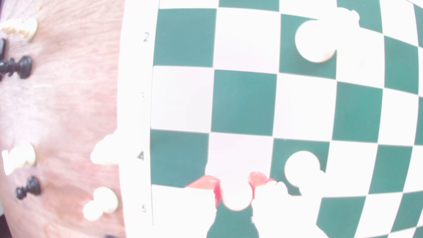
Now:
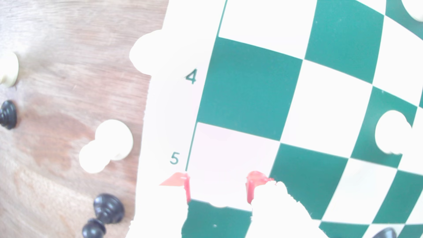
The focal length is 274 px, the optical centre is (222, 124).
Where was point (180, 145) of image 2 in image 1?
[145, 199]
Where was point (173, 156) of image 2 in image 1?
[143, 207]
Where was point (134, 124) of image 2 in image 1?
[116, 188]
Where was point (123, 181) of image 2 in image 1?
[117, 225]
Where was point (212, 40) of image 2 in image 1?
[149, 131]
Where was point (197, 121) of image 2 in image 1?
[152, 183]
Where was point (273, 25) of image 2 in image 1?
[185, 113]
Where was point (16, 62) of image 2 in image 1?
[33, 150]
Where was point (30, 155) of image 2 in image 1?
[55, 213]
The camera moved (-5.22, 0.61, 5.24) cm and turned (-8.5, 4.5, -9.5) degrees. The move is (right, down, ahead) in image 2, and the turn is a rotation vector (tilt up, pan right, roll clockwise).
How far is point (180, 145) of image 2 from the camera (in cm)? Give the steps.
Match in image 1: (145, 199)
Lens distortion: too large to triangulate
Depth ≈ 11.9 cm
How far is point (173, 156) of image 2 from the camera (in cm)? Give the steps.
Match in image 1: (143, 207)
Lens distortion: too large to triangulate
Depth ≈ 12.1 cm
